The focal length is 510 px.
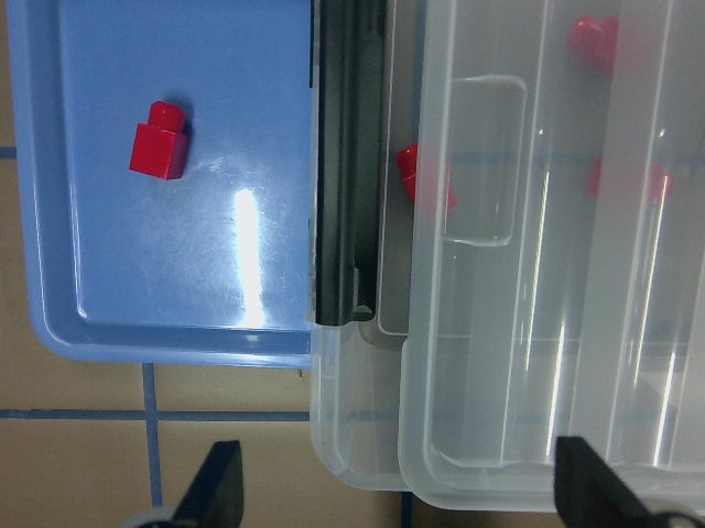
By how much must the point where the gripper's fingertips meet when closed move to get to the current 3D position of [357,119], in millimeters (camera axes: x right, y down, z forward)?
(-11, -131, 97)

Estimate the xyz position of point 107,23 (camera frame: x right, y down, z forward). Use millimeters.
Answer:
(-197, -193, 405)

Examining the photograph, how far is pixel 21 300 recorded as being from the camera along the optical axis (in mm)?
452

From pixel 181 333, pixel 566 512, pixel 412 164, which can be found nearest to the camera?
pixel 566 512

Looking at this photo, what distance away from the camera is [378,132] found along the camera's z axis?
26.1 centimetres

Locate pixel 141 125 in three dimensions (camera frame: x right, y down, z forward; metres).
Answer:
(-0.164, -0.108, 0.392)

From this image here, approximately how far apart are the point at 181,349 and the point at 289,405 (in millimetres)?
110

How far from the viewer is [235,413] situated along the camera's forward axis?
47.5 cm

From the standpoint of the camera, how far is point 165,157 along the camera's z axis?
39.8cm

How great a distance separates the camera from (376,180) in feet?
0.872

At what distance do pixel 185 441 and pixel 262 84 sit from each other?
0.332 metres

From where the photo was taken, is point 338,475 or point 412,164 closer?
point 338,475

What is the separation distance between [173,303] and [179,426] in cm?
12.0

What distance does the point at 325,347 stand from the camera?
28.1cm

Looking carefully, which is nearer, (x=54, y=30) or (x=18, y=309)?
(x=54, y=30)

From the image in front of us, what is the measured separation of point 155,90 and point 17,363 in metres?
0.279

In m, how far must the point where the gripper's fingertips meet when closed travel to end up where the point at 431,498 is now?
0.131

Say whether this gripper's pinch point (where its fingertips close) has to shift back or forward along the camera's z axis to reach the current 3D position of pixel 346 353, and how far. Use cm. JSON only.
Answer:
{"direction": "forward", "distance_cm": 12.5}

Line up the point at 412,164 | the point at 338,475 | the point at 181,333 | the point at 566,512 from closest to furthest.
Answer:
1. the point at 566,512
2. the point at 338,475
3. the point at 412,164
4. the point at 181,333

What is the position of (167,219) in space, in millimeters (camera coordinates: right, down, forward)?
(-160, -40, 437)

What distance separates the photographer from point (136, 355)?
438mm

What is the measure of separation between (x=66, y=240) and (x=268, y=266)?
0.566ft

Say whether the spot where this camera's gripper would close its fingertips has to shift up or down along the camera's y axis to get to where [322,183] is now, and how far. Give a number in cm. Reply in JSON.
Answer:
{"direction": "up", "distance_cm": 10.0}

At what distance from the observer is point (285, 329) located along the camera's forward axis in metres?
0.457

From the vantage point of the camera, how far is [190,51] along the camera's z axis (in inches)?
16.14

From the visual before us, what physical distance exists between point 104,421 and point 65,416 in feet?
0.119

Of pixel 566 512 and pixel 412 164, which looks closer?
pixel 566 512
